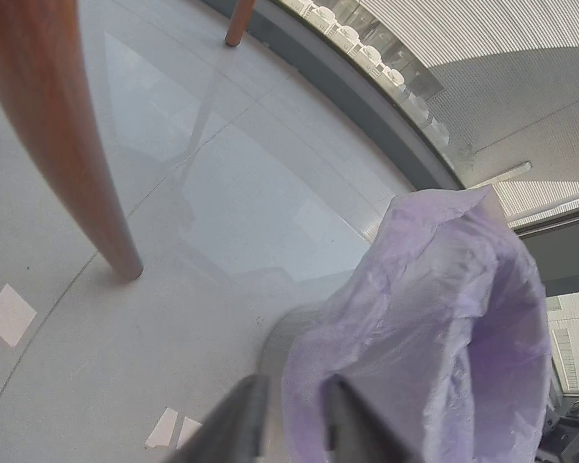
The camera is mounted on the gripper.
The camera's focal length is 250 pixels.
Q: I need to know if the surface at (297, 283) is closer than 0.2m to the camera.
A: no
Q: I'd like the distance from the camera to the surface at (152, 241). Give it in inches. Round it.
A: 10
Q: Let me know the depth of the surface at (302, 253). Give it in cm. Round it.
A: 35
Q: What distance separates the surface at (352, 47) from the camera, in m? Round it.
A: 0.46
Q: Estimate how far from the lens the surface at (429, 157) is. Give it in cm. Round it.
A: 51
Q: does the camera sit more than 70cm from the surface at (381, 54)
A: no
